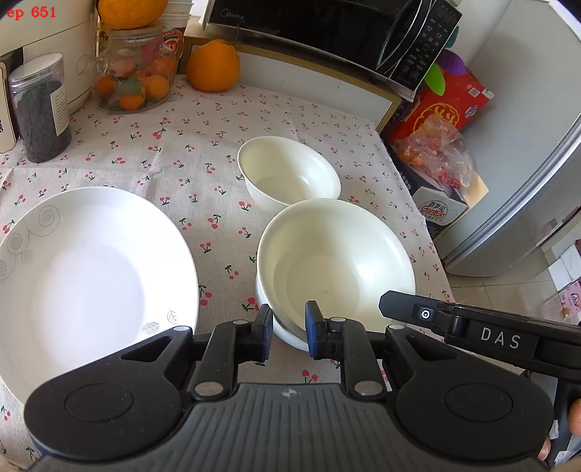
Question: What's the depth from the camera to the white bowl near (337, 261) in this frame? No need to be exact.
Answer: Estimated at 20 cm.

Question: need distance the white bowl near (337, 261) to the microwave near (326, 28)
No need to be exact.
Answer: About 43 cm.

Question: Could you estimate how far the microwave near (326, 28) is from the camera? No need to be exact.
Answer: Looks like 36 cm.

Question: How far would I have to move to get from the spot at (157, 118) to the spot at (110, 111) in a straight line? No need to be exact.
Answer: Looks like 8 cm.

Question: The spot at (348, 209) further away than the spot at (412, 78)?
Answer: No.

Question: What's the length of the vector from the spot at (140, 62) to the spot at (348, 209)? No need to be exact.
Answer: 34 cm

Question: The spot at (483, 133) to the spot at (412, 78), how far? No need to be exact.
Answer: About 42 cm.

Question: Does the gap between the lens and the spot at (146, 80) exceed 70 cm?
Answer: No.

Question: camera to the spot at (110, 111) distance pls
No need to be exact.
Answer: It's 29 cm away.

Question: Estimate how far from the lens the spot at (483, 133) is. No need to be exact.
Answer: Close to 65 cm.

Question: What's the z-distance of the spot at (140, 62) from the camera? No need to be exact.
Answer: About 27 cm.

